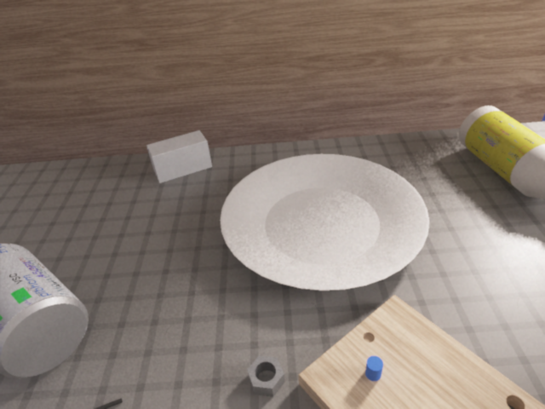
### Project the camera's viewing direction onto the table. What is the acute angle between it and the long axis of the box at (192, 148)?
68°

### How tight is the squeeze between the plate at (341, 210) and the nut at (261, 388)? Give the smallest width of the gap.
0.07m

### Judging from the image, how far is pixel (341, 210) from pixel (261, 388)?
0.23m

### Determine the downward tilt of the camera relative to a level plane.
39°

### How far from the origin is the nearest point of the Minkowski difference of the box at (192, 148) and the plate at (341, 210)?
0.08m

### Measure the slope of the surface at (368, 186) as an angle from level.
23°

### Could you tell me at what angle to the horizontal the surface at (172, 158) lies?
90°

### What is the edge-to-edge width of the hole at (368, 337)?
0.01m

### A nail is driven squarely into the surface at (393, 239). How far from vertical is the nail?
23°

